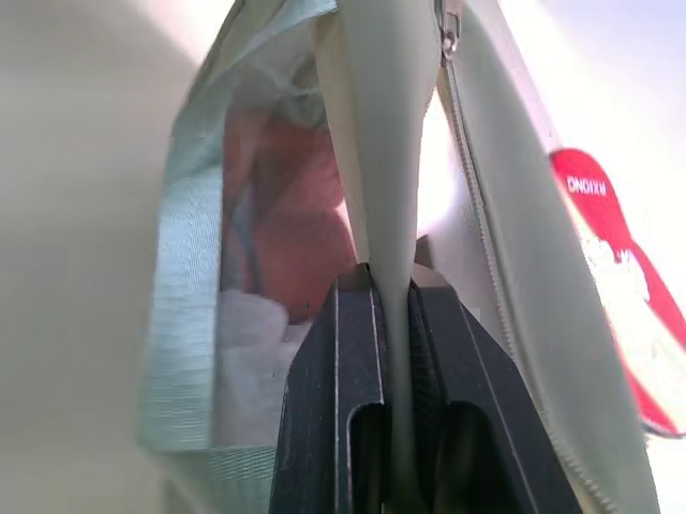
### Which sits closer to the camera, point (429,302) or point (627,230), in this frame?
The nearer one is point (429,302).

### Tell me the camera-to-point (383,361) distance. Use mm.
Looks like 62 mm.

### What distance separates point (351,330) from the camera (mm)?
Its depth is about 66 mm.

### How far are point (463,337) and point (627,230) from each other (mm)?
That's roughly 396 mm.

